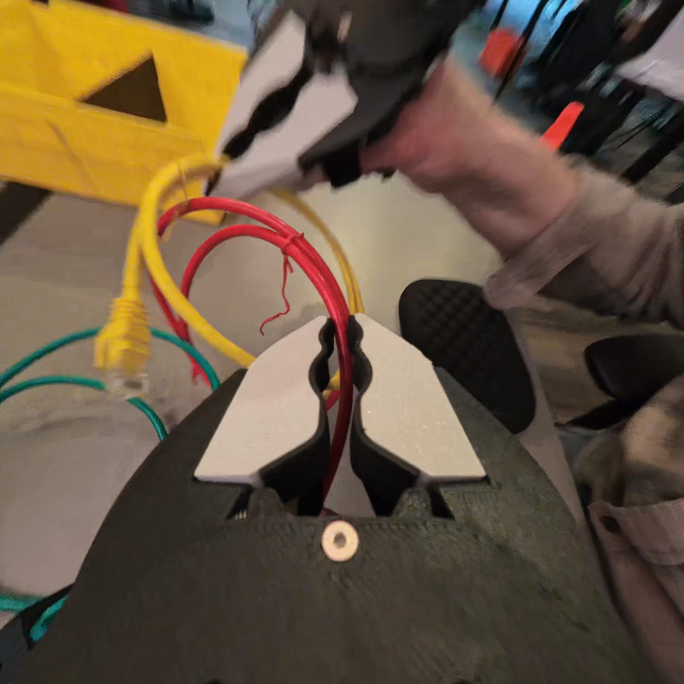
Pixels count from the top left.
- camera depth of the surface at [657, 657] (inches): 7.4
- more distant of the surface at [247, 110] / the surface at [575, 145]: surface at [575, 145]
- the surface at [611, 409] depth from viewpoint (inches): 18.0
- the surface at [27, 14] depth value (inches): 13.5
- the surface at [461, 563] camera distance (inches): 1.8
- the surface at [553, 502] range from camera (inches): 2.3
